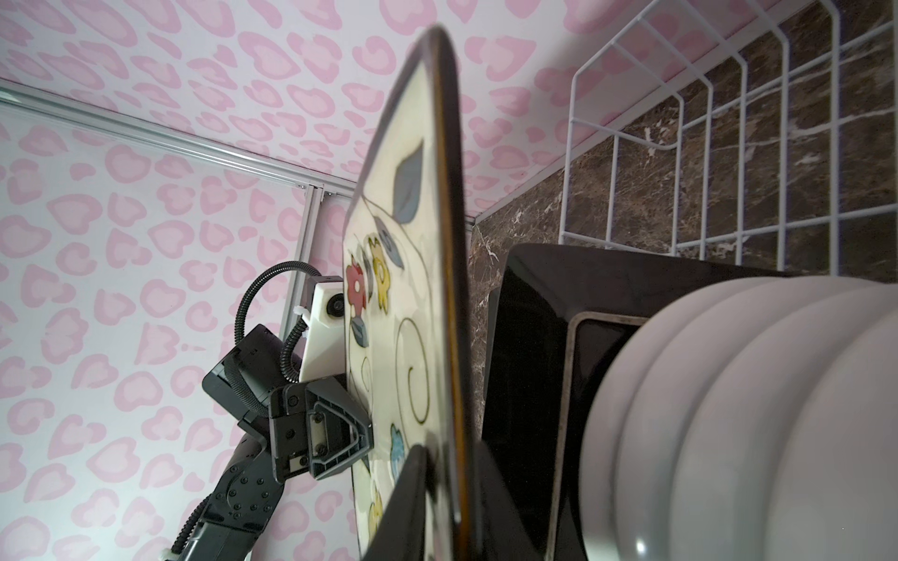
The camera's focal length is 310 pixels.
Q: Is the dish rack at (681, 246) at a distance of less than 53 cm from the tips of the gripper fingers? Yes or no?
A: Yes.
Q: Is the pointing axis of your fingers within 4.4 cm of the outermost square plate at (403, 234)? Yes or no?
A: No.
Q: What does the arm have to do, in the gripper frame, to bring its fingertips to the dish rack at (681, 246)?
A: Right 23.3 cm / down 2.2 cm / forward 22.4 cm.
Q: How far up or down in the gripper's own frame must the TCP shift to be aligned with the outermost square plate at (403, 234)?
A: Up 5.5 cm.
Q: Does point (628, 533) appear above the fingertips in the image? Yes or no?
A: No.
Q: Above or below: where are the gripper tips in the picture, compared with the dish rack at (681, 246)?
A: Below.
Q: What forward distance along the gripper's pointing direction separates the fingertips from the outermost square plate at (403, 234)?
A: 3.2 cm.
